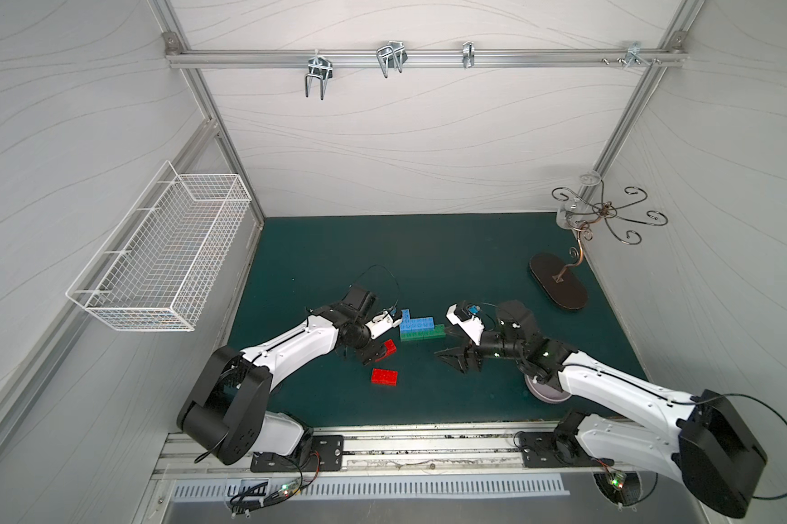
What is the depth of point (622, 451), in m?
0.563
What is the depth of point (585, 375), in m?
0.553
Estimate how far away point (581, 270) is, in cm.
106.6
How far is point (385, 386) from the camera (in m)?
0.853
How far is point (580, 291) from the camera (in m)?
1.023
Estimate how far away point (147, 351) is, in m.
0.721
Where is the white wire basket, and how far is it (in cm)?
(158, 270), 69.6 cm
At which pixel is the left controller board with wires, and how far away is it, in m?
(243, 494), 0.709 m
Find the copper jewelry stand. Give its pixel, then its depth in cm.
(567, 283), 103.5 cm
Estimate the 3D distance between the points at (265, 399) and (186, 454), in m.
0.523
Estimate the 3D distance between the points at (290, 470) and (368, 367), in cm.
26.9
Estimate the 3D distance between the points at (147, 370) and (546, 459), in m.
0.899
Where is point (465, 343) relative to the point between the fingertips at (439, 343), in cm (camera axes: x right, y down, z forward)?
4.7, -2.0, -7.4
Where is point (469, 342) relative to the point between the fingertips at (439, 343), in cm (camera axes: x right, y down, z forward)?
5.6, -2.3, -7.6
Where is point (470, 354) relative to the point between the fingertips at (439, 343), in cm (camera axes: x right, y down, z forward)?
5.7, -0.2, -8.9
